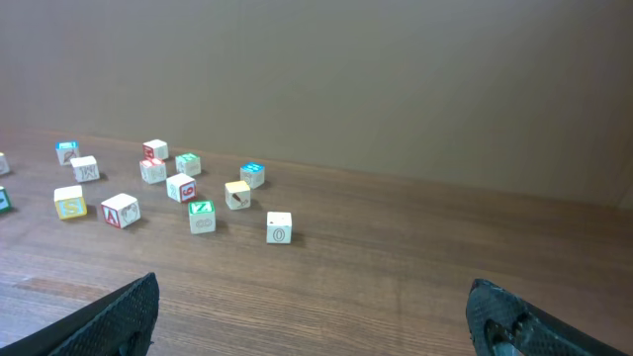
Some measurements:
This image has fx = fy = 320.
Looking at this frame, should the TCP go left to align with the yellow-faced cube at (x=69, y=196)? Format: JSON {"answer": true}
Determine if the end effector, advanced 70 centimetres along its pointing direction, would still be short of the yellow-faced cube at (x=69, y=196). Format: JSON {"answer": false}
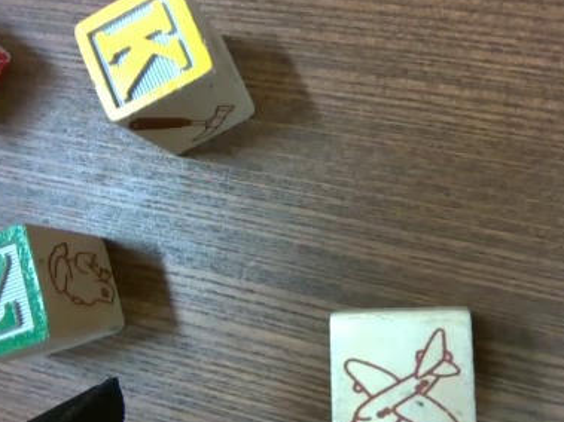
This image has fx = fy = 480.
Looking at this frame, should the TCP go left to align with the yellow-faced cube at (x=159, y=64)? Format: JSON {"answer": true}
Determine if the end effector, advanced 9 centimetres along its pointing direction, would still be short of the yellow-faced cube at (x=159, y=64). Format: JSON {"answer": false}
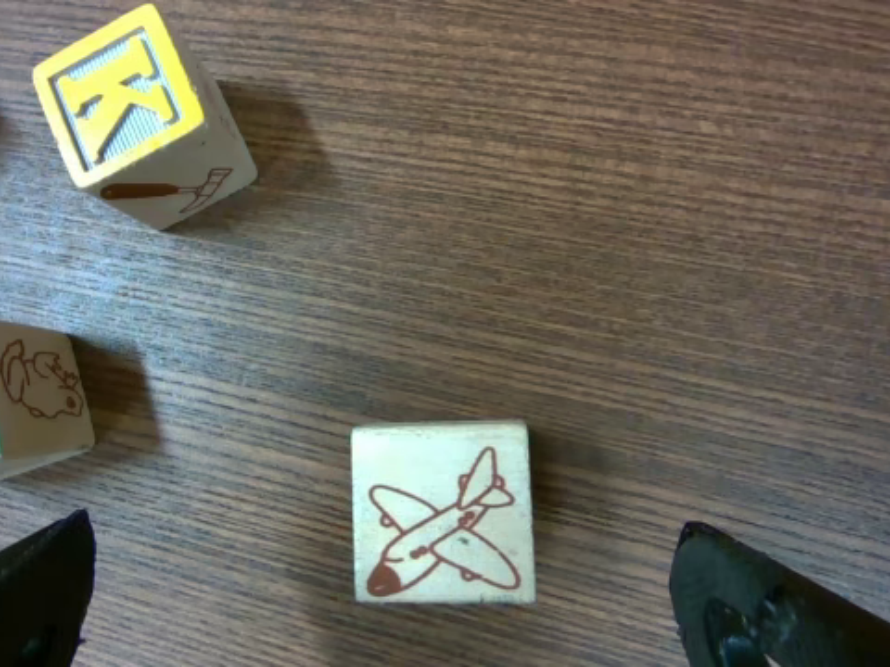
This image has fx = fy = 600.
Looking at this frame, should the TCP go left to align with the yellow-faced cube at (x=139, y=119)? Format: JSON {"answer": true}
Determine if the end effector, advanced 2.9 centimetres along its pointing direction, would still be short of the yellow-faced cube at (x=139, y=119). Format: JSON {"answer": true}
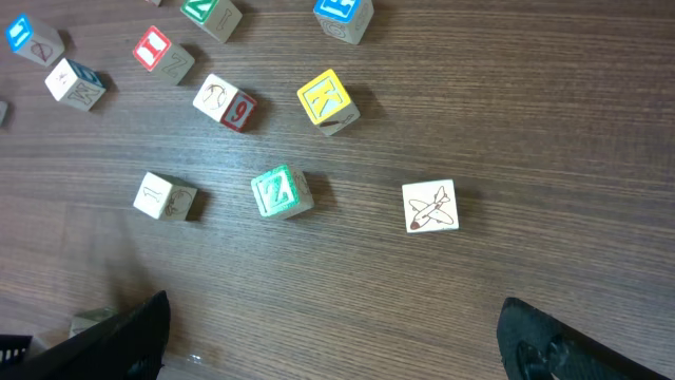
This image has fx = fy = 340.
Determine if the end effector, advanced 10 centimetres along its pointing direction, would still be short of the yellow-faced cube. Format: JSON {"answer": true}
